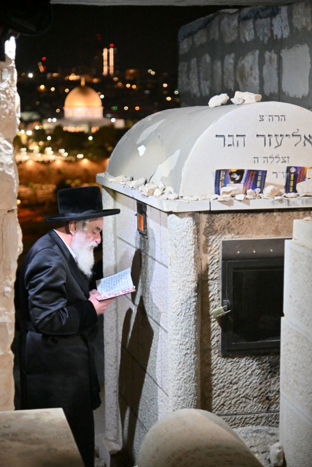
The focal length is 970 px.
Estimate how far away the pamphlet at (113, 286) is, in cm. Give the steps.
Edge pixels: (96, 289), (132, 280)
Actual span ≈ 17.6 cm
Apparent span = √((132 − 96)² + (289 − 280)²) = 37 px
Depth = focal length × actual span ÷ apparent span = 970 × 17.6 ÷ 37 = 461.4 cm
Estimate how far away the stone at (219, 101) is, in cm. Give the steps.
Edge pixels: (208, 103), (229, 97)
Actual span ≈ 11.0 cm
Apparent span = √((229 − 208)² + (103 − 97)²) = 22 px
Depth = focal length × actual span ÷ apparent span = 970 × 11.0 ÷ 22 = 485.0 cm
